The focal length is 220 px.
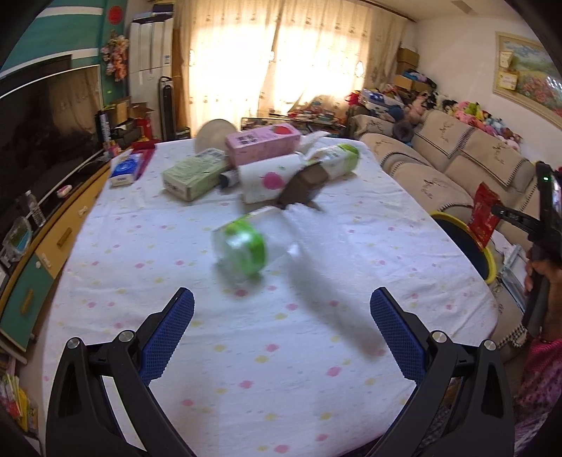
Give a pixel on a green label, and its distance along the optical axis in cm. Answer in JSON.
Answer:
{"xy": [242, 246], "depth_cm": 18.7}

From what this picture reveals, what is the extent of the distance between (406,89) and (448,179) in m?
1.471

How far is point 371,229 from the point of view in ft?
0.938

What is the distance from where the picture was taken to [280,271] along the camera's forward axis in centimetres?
22.1

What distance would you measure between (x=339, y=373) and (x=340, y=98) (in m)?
3.049

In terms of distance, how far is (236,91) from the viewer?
2.312 metres

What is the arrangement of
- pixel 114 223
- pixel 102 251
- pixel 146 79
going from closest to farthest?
pixel 102 251 < pixel 114 223 < pixel 146 79

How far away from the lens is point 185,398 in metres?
0.116

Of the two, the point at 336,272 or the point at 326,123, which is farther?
the point at 326,123

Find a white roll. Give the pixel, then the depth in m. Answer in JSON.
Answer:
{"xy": [270, 179], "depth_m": 0.272}

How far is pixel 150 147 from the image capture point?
405mm

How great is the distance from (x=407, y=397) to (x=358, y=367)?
58mm

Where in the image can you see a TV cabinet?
(46,246)

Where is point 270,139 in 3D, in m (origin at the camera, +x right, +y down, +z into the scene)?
(-0.014, -0.148, 0.324)

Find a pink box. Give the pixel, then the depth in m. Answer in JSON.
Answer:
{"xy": [262, 142], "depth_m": 0.319}

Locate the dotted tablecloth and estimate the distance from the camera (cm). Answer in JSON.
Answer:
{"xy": [176, 281], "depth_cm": 19.7}

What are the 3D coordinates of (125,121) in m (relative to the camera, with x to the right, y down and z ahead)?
(-1.456, -1.049, 1.463)

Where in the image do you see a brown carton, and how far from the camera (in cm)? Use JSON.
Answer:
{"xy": [302, 186], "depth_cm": 26.3}

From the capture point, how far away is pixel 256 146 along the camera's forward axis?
0.320m

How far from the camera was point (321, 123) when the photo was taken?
7.681ft

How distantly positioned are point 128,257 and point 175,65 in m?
2.860

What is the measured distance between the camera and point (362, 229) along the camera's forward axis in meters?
0.284

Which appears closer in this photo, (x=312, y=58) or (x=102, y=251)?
(x=102, y=251)
